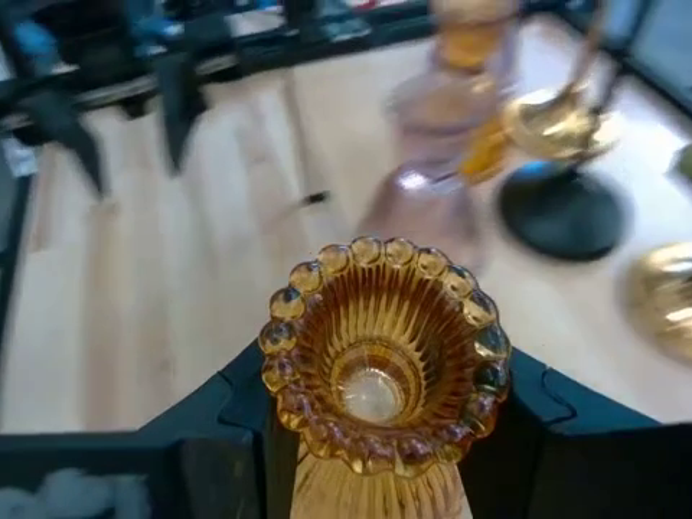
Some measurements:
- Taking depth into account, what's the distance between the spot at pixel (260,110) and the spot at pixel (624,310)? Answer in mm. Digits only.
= 480
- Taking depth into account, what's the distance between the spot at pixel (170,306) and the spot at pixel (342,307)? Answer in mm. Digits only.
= 360
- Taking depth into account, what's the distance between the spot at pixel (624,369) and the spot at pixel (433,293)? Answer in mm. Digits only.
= 167
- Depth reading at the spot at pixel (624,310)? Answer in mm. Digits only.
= 223
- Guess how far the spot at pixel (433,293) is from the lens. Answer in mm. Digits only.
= 82
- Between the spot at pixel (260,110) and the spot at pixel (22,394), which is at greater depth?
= spot at pixel (260,110)
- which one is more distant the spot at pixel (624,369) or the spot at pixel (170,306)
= spot at pixel (170,306)
